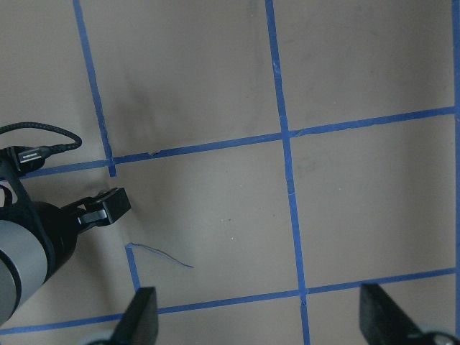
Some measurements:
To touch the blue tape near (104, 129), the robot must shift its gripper 18.7 cm left, 8.6 cm up and 30.3 cm forward.
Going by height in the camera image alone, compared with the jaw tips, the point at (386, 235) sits higher.
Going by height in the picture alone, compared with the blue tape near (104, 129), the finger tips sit lower.
